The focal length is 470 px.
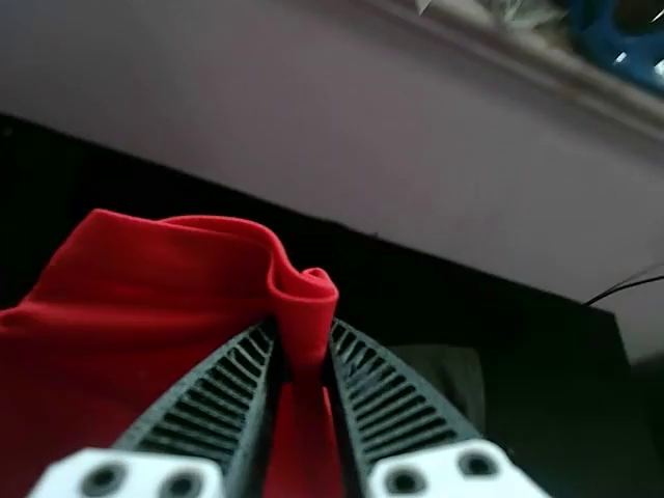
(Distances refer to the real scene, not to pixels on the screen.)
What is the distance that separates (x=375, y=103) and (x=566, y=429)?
0.395 m

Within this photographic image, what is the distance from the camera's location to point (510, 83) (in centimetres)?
40.8

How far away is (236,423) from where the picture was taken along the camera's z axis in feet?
0.301

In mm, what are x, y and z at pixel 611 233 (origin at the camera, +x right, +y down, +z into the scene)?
(327, -10, 543)

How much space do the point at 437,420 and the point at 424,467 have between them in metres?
0.016

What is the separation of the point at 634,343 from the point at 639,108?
44.4 cm

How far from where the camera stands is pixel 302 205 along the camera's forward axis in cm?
55.4

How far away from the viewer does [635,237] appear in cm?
54.2

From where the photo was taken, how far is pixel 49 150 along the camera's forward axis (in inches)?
20.28

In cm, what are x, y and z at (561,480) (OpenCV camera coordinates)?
(23.0, 23.3, 46.2)

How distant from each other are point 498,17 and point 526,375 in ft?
1.226

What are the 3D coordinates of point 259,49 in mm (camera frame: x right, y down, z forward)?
(-58, -168, 411)

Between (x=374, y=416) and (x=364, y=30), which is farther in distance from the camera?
(x=364, y=30)

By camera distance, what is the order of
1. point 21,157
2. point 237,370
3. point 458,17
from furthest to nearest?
point 21,157 > point 458,17 > point 237,370

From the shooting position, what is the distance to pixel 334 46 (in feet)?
1.316

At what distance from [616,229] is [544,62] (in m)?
0.248

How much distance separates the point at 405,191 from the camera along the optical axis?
1.710ft

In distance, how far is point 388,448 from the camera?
0.275ft

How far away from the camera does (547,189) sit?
0.501 metres

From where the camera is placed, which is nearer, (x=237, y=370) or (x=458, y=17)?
(x=237, y=370)

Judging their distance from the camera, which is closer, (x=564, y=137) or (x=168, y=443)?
(x=168, y=443)

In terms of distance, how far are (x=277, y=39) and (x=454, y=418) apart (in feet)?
1.247

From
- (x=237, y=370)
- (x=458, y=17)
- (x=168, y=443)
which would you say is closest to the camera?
(x=168, y=443)
